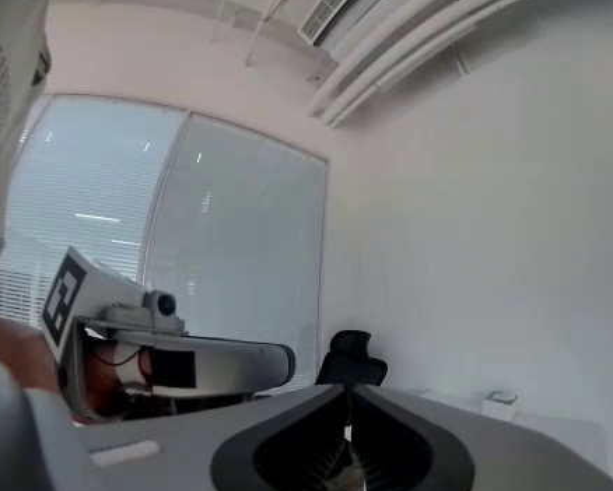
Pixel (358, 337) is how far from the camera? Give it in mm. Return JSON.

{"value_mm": 1218}

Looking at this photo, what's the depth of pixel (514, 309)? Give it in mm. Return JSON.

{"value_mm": 608}

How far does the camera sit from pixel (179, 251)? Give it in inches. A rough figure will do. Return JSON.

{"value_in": 49}

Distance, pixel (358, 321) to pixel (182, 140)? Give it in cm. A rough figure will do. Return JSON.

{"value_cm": 186}

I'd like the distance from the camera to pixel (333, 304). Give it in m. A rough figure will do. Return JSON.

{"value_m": 1.58}

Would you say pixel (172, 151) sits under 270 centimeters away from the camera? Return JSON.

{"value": true}

